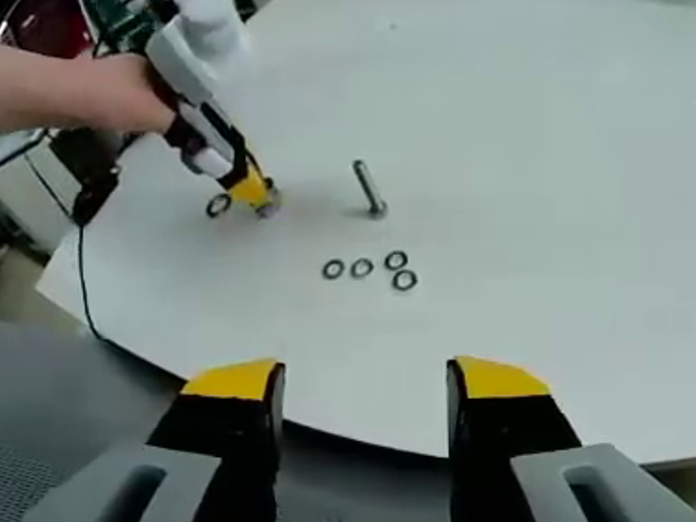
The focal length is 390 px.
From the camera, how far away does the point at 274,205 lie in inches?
15.54

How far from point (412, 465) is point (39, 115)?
0.349 m

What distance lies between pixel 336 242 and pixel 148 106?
0.194m

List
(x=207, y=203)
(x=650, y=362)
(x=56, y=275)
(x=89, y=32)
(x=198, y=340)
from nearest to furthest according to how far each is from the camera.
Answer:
(x=650, y=362)
(x=198, y=340)
(x=207, y=203)
(x=56, y=275)
(x=89, y=32)

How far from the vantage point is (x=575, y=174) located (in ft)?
0.952

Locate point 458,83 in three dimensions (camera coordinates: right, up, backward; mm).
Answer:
(133, 206, -415)

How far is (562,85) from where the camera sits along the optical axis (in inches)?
13.95

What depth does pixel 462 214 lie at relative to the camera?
31.2cm

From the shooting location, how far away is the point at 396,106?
1.406ft

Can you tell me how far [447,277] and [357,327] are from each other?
7.7 centimetres

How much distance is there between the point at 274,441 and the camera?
3.65 inches

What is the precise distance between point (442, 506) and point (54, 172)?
7.470ft

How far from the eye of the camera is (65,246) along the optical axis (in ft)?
1.759

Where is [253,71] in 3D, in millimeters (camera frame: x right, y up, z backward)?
(-176, 345, -643)

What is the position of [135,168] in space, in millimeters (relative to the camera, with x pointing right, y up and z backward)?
(-367, 145, -588)

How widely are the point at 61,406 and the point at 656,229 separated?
61.7cm

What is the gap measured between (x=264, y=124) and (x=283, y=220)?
199mm

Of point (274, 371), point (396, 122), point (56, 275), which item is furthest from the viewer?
point (56, 275)

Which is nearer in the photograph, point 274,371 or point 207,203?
point 274,371

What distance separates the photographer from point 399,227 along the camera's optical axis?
328 mm

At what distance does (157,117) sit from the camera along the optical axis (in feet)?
0.835

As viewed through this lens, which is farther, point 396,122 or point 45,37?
point 45,37

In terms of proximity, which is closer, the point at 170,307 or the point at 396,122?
the point at 170,307
